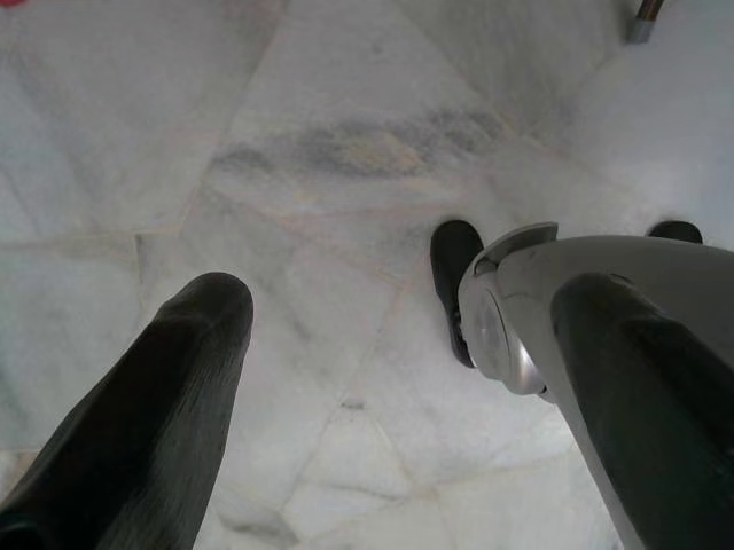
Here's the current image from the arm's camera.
**From this vantage point, how far off is the pale marble floor at (322, 172)?
[A] 235 cm [B] 30 cm [C] 60 cm [D] 118 cm**
[C] 60 cm

**From this vantage point, how far off is the point at (572, 64)?
[A] 56 cm [B] 13 cm [C] 21 cm [D] 34 cm**
[A] 56 cm

**From this vantage point, how far off is the point at (358, 206)?
[A] 30 cm [B] 60 cm [C] 8 cm [D] 16 cm**
[B] 60 cm

**From this vantage point, how far off is the point at (235, 356)?
[A] 24 cm [B] 9 cm [C] 15 cm**
[B] 9 cm

**From this vantage point, how far off is the point at (125, 197)?
[A] 16 cm [B] 123 cm [C] 31 cm [D] 62 cm**
[D] 62 cm

**From this vantage point, how far off is the point at (382, 448)?
[A] 109 cm [B] 327 cm [C] 63 cm [D] 189 cm**
[C] 63 cm

**How far does the camera sit from the point at (169, 91)?
[A] 60 cm [B] 34 cm**
[A] 60 cm

**How far into the scene is the point at (368, 485), counting from the camera?
[A] 64 cm [B] 42 cm [C] 27 cm**
[A] 64 cm

